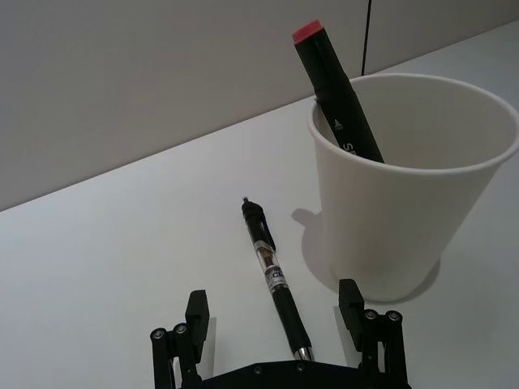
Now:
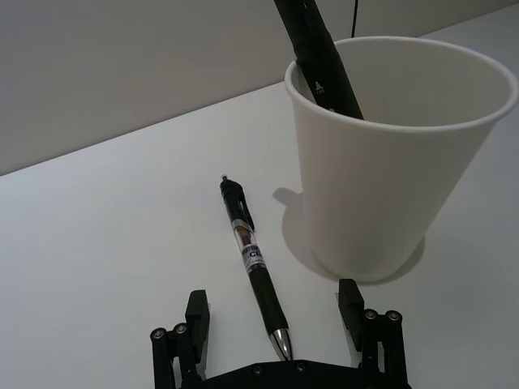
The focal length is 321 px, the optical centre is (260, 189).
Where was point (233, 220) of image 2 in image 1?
[255, 241]
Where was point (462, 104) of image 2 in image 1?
[472, 138]
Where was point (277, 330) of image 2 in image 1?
[301, 348]
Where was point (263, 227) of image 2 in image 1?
[283, 246]
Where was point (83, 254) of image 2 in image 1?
[116, 273]
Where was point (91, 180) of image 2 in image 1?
[120, 202]
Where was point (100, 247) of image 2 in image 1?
[131, 267]
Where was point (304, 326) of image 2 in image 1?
[325, 344]
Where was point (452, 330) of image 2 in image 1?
[469, 349]
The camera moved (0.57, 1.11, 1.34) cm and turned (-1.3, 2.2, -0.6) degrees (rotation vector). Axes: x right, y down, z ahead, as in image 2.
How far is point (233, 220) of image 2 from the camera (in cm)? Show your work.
Match in image 1: (255, 241)
Lens distortion: small
Corrected for the turn = (255, 241) rotated by (1.3, -2.2, 0.6) degrees = (242, 233)
Shift in y = 233 - 220 = 13 px
Pixels from centre = 233 - 189 = 44 px
Depth = (focal length × move down - pixels from centre × move ahead) / shift = (321 × 1.11 - 44 × 1.34) / 13 = (356.31 - 58.96) / 13 = 297.35 / 13 = 22.9 cm
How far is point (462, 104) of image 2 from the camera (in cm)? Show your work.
Match in image 1: (472, 138)
Lens distortion: small
Corrected for the turn = (472, 138) rotated by (1.3, -2.2, 0.6) degrees = (456, 134)
Shift in y = 134 - 104 = 30 px
Pixels from centre = 134 - 189 = -55 px
Depth = (focal length × move down - pixels from centre × move ahead) / shift = (321 × 1.11 - (-55) × 1.34) / 30 = (356.31 - (-73.7)) / 30 = 430.01 / 30 = 14.3 cm
